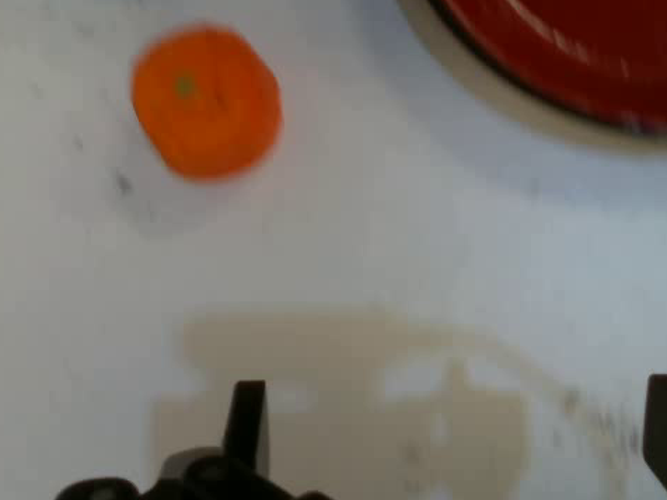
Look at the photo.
Q1. Check: the fruit near column 206, row 104 nearer than 10 cm to camera? True or false?
A1. False.

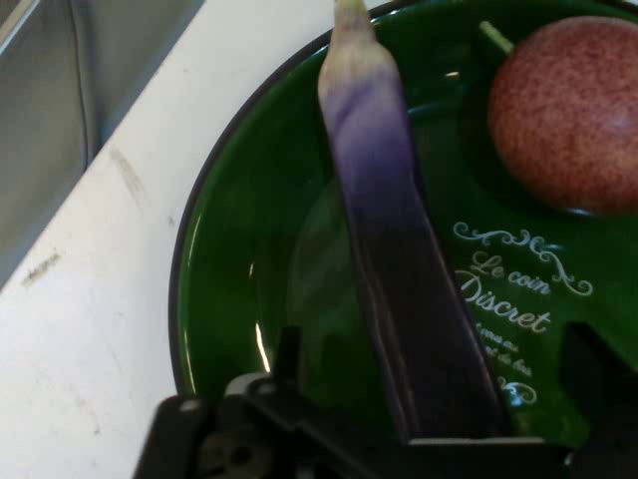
Q2. Check: the surface at column 334, row 324 nearer than 60 cm to camera? True or false?
A2. True.

